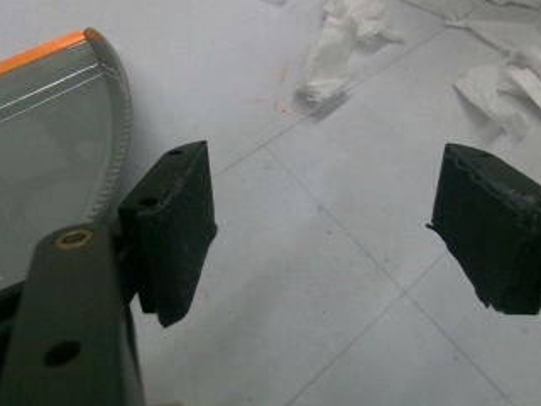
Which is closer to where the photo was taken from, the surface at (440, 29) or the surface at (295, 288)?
surface at (295, 288)
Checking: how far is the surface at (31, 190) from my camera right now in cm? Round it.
17
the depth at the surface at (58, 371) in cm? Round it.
5
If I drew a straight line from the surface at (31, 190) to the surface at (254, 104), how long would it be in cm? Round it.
11
